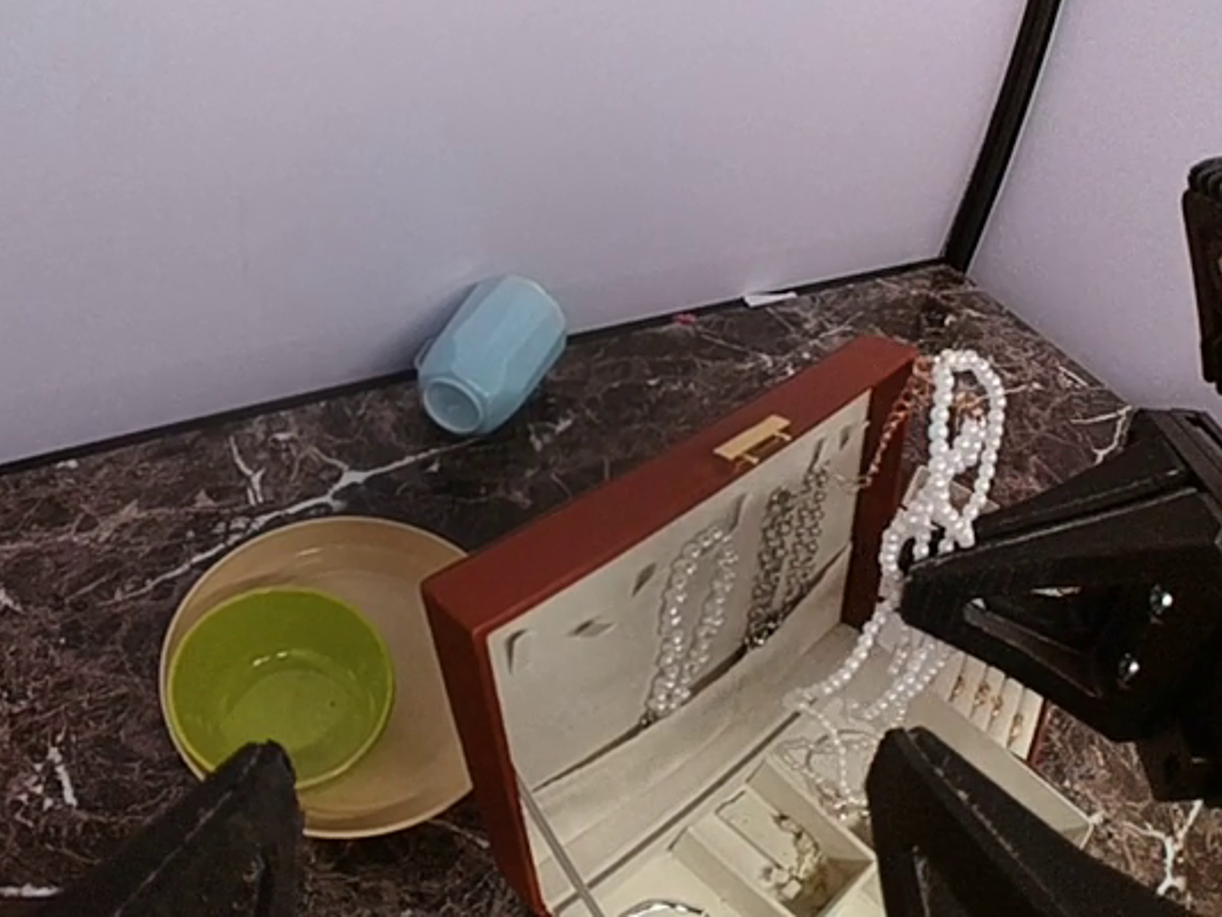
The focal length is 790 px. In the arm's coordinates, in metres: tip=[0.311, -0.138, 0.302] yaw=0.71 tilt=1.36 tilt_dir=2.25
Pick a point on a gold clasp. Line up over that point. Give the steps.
Gold clasp: pixel (769, 434)
Going straight down, the gripper lands: below the image
Error right in the image ~ 0.071 m
Error up in the image ~ 0.151 m
Image right, in the arm's axes = (cos(yaw), sin(yaw)) = (cos(0.71), sin(0.71)) = (0.758, 0.652)
Image up, in the arm's axes = (-sin(yaw), cos(yaw)) = (-0.652, 0.758)
Move = error right * image right + error up * image up = 0.071 * (0.758, 0.652) + 0.151 * (-0.652, 0.758) = (-0.045, 0.161) m
Target = tip + move = (0.311, -0.138) + (-0.045, 0.161) = (0.266, 0.023) m
Distance to move = sqrt((-0.045)**2 + 0.161**2) = 0.167 m
Lined up to begin with (within 0.02 m)? 0.167 >= 0.02, so no
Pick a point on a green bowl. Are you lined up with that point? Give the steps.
Green bowl: pixel (285, 665)
Going straight down, the gripper lands: below the image
Error right in the image ~ -0.124 m
Error up in the image ~ 0.171 m
Image right, in the arm's axes = (cos(yaw), sin(yaw)) = (cos(0.71), sin(0.71)) = (0.758, 0.652)
Image up, in the arm's axes = (-sin(yaw), cos(yaw)) = (-0.652, 0.758)
Move = error right * image right + error up * image up = -0.124 * (0.758, 0.652) + 0.171 * (-0.652, 0.758) = (-0.205, 0.049) m
Target = tip + move = (0.311, -0.138) + (-0.205, 0.049) = (0.106, -0.089) m
Distance to move = sqrt((-0.205)**2 + 0.049**2) = 0.211 m
Lined up (within 0.02 m)? 0.211 >= 0.02, so no
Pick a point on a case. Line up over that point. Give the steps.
Case: pixel (617, 812)
Going straight down, the gripper lands: below the image
Error right in the image ~ 0.044 m
Error up in the image ~ 0.087 m
Image right, in the arm's axes = (cos(yaw), sin(yaw)) = (cos(0.71), sin(0.71)) = (0.758, 0.652)
Image up, in the arm's axes = (-sin(yaw), cos(yaw)) = (-0.652, 0.758)
Move = error right * image right + error up * image up = 0.044 * (0.758, 0.652) + 0.087 * (-0.652, 0.758) = (-0.023, 0.095) m
Target = tip + move = (0.311, -0.138) + (-0.023, 0.095) = (0.288, -0.043) m
Distance to move = sqrt((-0.023)**2 + 0.095**2) = 0.098 m
Lined up to begin with (within 0.02 m)? 0.098 >= 0.02, so no
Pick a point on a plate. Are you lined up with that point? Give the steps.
Plate: pixel (372, 562)
Going straight down, the gripper lands: below the image
Error right in the image ~ -0.089 m
Error up in the image ~ 0.253 m
Image right, in the arm's axes = (cos(yaw), sin(yaw)) = (cos(0.71), sin(0.71)) = (0.758, 0.652)
Image up, in the arm's axes = (-sin(yaw), cos(yaw)) = (-0.652, 0.758)
Move = error right * image right + error up * image up = -0.089 * (0.758, 0.652) + 0.253 * (-0.652, 0.758) = (-0.232, 0.134) m
Target = tip + move = (0.311, -0.138) + (-0.232, 0.134) = (0.079, -0.004) m
Distance to move = sqrt((-0.232)**2 + 0.134**2) = 0.268 m
Lined up (within 0.02 m)? 0.268 >= 0.02, so no
